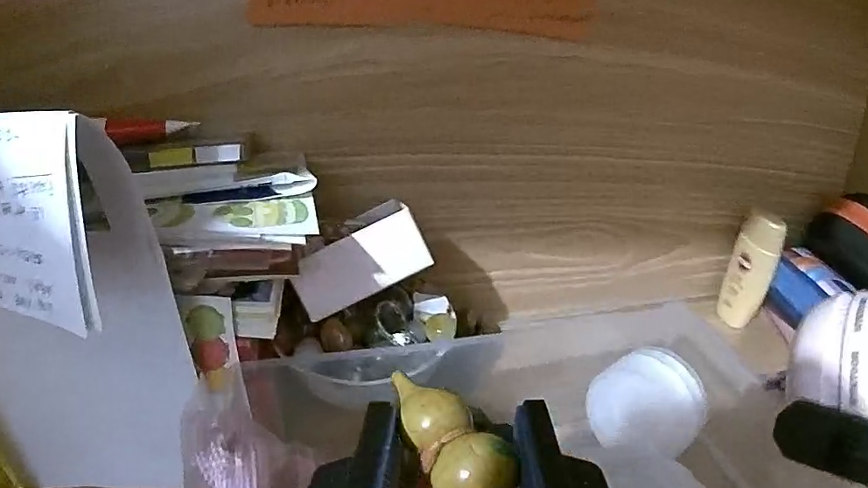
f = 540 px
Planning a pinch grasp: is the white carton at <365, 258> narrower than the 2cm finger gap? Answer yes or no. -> no
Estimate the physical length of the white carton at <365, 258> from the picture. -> about 7.2cm
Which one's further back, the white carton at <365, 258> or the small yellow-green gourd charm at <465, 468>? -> the white carton
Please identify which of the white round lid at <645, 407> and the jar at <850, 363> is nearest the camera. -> the jar
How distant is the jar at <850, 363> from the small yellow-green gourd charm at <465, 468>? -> about 11.3cm
